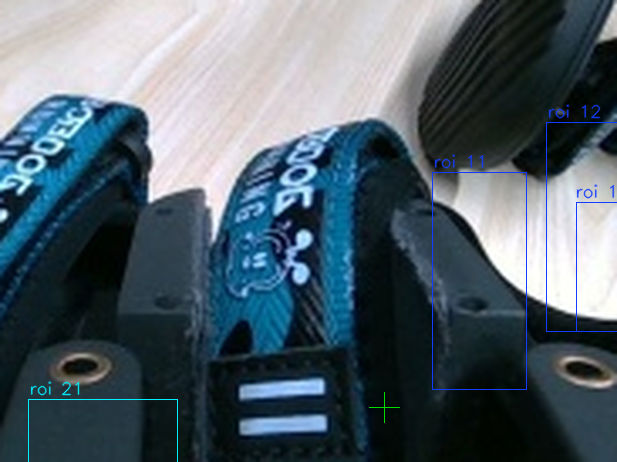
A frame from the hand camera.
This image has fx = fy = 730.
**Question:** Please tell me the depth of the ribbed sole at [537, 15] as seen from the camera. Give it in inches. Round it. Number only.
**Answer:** 9

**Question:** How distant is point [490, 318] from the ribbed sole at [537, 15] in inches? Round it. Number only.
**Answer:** 7

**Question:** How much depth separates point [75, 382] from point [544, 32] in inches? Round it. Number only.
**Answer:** 6

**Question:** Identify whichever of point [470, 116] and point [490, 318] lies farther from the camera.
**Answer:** point [470, 116]

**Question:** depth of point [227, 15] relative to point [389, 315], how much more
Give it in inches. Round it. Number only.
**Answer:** 8

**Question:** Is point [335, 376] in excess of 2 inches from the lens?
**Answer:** yes

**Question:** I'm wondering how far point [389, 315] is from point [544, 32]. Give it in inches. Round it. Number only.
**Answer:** 6

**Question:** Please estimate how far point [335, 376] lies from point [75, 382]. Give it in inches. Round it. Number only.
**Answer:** 1

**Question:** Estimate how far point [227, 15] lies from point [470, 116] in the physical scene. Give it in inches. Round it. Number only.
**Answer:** 4

